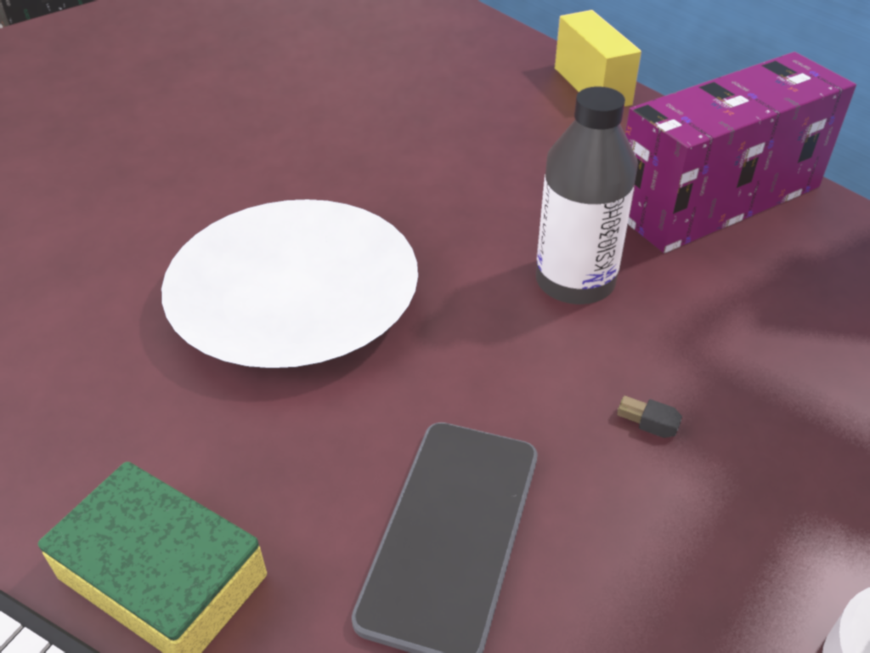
Of the block at x=596, y=54 and pixel x=80, y=479, the shallower in depth is pixel x=80, y=479.
Of the bottle at x=586, y=201 and pixel x=658, y=212, the shallower in depth is the bottle at x=586, y=201.
Of the plate at x=290, y=283 and pixel x=384, y=577, the shallower in depth is pixel x=384, y=577.
Of pixel x=637, y=96 and pixel x=299, y=298, the shallower in depth is pixel x=299, y=298.
Looking through the camera, the box at x=732, y=147 is about 0.621 m away.
Measured point to point, the block at x=596, y=54 and the box at x=732, y=147 are 0.213 m apart.
The distance from the bottle at x=586, y=201 to pixel x=637, y=96 is 0.318 m.
